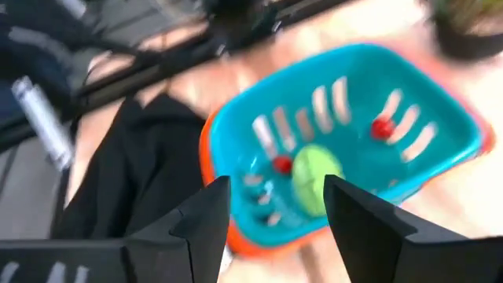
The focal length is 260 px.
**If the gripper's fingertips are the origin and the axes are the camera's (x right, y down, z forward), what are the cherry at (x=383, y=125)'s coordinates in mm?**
(137, -38, 189)

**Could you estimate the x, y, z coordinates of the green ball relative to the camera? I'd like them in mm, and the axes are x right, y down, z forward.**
(64, 24, 273)

